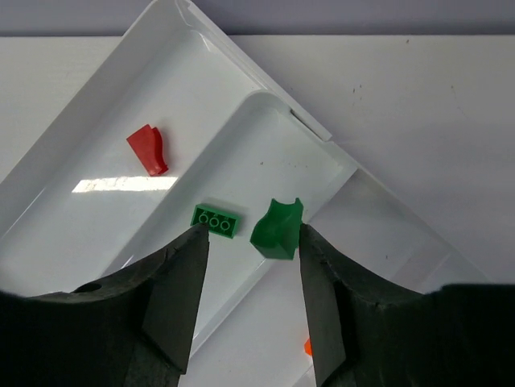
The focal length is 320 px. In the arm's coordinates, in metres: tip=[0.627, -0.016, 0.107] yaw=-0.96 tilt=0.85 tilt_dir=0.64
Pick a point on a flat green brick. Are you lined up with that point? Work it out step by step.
Flat green brick: pixel (215, 221)
Spot straight below the gripper: (262, 214)
Error right in the picture ~ -0.033 m
Error up in the picture ~ -0.004 m
Picture right, in the arm's axes = (cos(yaw), sin(yaw)) = (cos(-0.96), sin(-0.96)) = (0.574, -0.819)
Picture up, in the arm's axes = (-sin(yaw), cos(yaw)) = (0.819, 0.574)
Move = error right * picture right + error up * picture up = -0.033 * (0.574, -0.819) + (-0.004) * (0.819, 0.574) = (-0.022, 0.025) m
Goal = tip + move = (0.627, -0.016) + (-0.022, 0.025) = (0.605, 0.009) m
Length of the move = sqrt((-0.022)**2 + 0.025**2) = 0.033 m
Lined up (within 0.02 m)? 0.033 >= 0.02, so no
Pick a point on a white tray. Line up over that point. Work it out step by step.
White tray: pixel (88, 234)
Spot straight below the gripper: (262, 214)
Error right in the picture ~ -0.132 m
Error up in the picture ~ -0.015 m
Picture right, in the arm's axes = (cos(yaw), sin(yaw)) = (cos(-0.96), sin(-0.96)) = (0.574, -0.819)
Picture up, in the arm's axes = (-sin(yaw), cos(yaw)) = (0.819, 0.574)
Move = error right * picture right + error up * picture up = -0.132 * (0.574, -0.819) + (-0.015) * (0.819, 0.574) = (-0.088, 0.099) m
Goal = tip + move = (0.627, -0.016) + (-0.088, 0.099) = (0.539, 0.083) m
Length of the move = sqrt((-0.088)**2 + 0.099**2) = 0.132 m
Lined up before moving (within 0.02 m)? 0.132 >= 0.02, so no
